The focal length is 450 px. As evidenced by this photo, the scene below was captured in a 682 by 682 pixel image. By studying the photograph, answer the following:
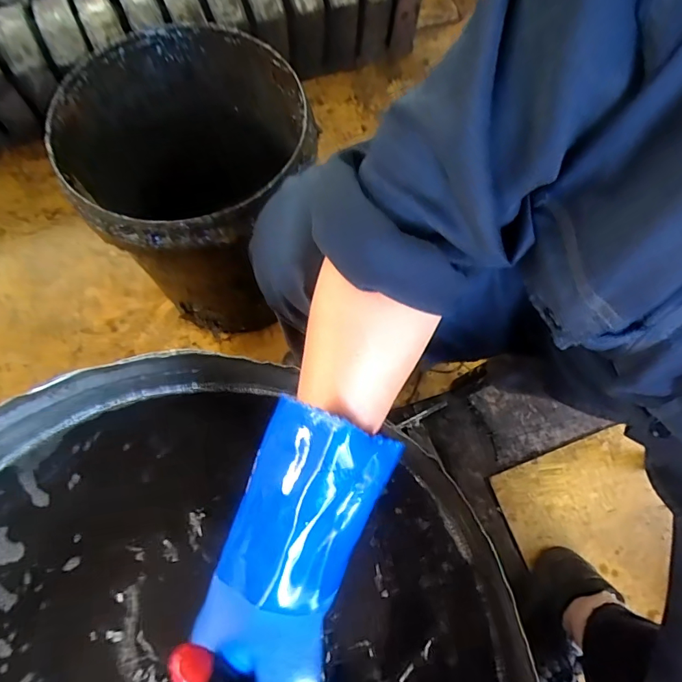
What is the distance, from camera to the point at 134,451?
0.452m

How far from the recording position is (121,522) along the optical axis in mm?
421

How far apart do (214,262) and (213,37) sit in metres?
0.294

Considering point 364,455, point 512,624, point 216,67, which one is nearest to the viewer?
point 364,455

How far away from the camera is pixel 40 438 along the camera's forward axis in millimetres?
448

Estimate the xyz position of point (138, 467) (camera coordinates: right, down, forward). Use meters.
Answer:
(-0.203, 0.126, 0.446)

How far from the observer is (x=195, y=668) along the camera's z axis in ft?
0.772

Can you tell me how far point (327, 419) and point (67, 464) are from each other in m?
0.329

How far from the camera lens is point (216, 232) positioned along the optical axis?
1.552 ft

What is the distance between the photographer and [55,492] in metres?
0.433

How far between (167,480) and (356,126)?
799 mm

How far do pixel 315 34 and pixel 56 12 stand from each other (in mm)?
479

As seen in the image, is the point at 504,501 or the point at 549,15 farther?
the point at 504,501

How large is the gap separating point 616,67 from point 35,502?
539 mm

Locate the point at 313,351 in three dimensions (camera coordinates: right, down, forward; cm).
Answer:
(-1.7, 0.6, 27.1)

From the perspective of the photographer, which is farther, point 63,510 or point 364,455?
point 63,510

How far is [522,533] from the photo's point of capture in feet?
2.266

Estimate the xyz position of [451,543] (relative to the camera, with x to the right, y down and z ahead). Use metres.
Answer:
(0.106, 0.193, 0.427)

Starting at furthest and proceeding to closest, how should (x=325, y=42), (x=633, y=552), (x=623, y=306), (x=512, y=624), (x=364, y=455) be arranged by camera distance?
(x=325, y=42)
(x=633, y=552)
(x=512, y=624)
(x=364, y=455)
(x=623, y=306)

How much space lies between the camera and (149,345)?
30.88 inches

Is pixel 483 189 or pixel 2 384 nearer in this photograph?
pixel 483 189

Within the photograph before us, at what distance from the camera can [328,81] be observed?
957mm

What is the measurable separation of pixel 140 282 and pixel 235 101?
371mm
